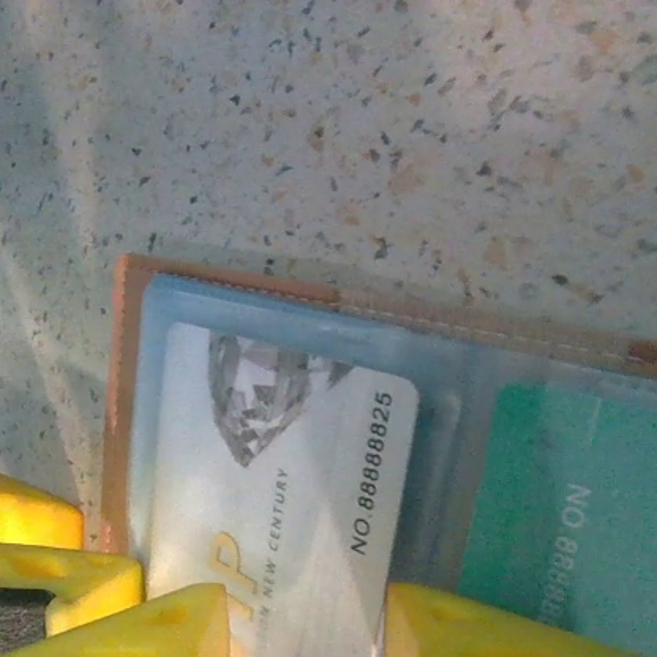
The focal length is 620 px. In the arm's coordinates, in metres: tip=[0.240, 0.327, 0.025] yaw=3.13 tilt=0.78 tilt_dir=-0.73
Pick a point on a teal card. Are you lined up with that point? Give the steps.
Teal card: pixel (611, 523)
Going straight down, the gripper lands at: (340, 599)
Error right in the picture ≈ 0.041 m
Error up in the picture ≈ 0.016 m
Picture right, in the arm's axes = (cos(yaw), sin(yaw)) = (cos(3.13), sin(3.13)) = (-1.000, 0.012)
Picture up, in the arm's axes = (-sin(yaw), cos(yaw)) = (-0.012, -1.000)
Move = error right × picture right + error up × picture up = 0.041 × (-1.000, 0.012) + 0.016 × (-0.012, -1.000) = (-0.041, -0.016) m
New position = tip + move = (0.240, 0.327) + (-0.041, -0.016) = (0.199, 0.311) m
Length of the move = √((-0.041)² + (-0.016)²) = 0.044 m
Lined up (within 0.02 m)? 0.044 ≥ 0.02, so no
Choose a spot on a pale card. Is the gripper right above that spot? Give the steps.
Pale card: pixel (264, 506)
Going straight down, the gripper lands at: (340, 599)
Error right in the picture ≈ -0.014 m
Error up in the picture ≈ 0.014 m
Picture right, in the arm's axes = (cos(yaw), sin(yaw)) = (cos(3.13), sin(3.13)) = (-1.000, 0.012)
Picture up, in the arm's axes = (-sin(yaw), cos(yaw)) = (-0.012, -1.000)
Move = error right × picture right + error up × picture up = -0.014 × (-1.000, 0.012) + 0.014 × (-0.012, -1.000) = (0.014, -0.014) m
New position = tip + move = (0.240, 0.327) + (0.014, -0.014) = (0.254, 0.313) m
Length of the move = √(0.014² + (-0.014)²) = 0.01980 m
Lined up (within 0.02 m)? 0.01980 < 0.02, so yes
